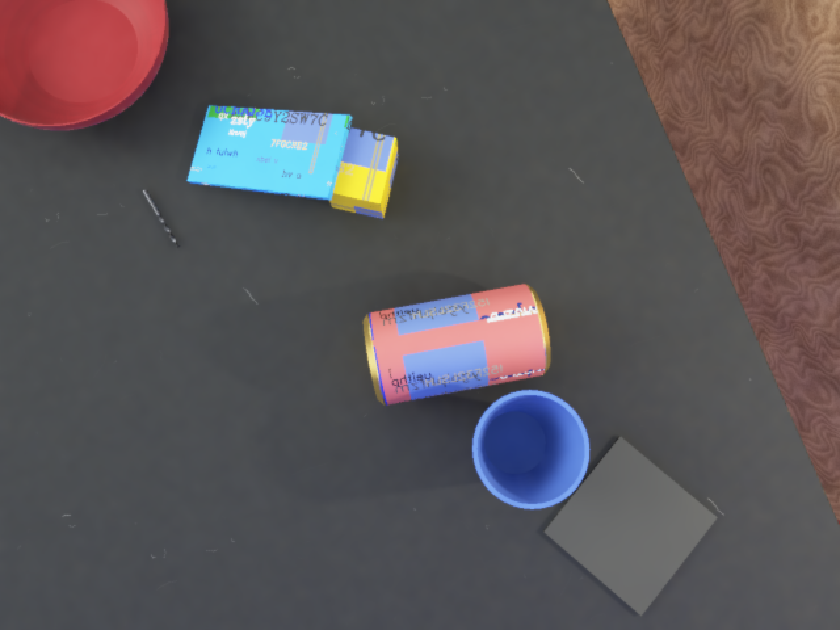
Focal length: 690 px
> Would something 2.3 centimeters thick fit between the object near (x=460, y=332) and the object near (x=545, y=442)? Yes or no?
no
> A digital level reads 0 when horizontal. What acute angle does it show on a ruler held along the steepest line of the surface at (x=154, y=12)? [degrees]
40
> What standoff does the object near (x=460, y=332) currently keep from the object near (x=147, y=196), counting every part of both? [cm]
16.0
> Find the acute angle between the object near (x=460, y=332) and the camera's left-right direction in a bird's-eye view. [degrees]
11
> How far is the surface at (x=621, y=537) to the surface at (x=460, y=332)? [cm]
19.7
